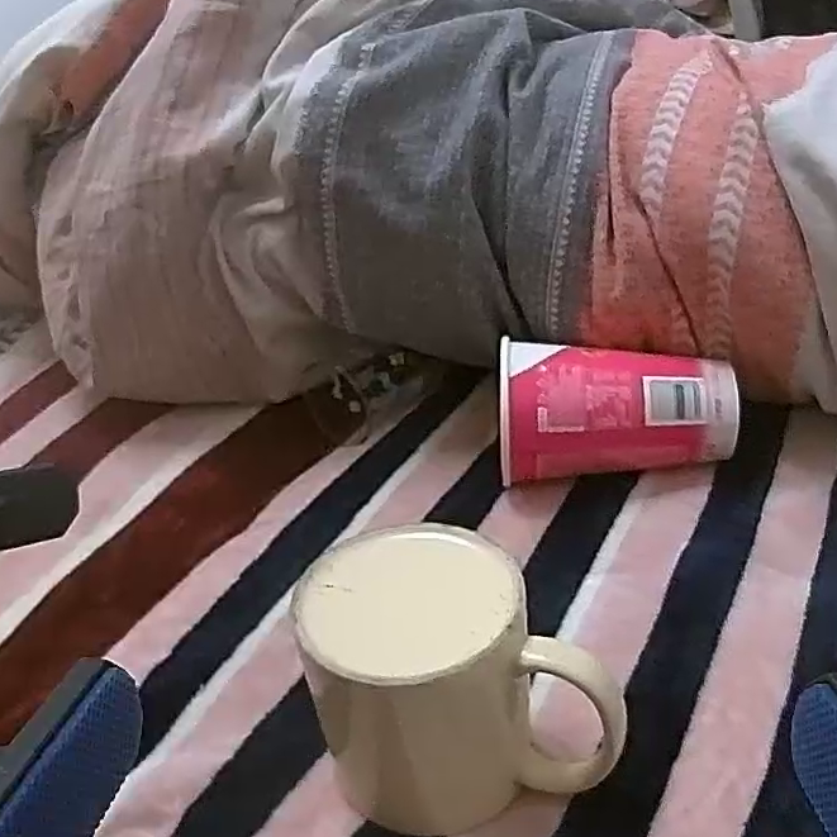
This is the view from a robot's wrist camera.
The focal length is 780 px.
For the pink paper cup at (575,405) to get to the cream mug at (421,651), it must be dragged across the image to the left.
Sliding the pink paper cup at (575,405) over to the cream mug at (421,651) would move it in the image in this vertical direction: down.
Pushing the pink paper cup at (575,405) to the cream mug at (421,651) moves it, in depth from the camera, closer
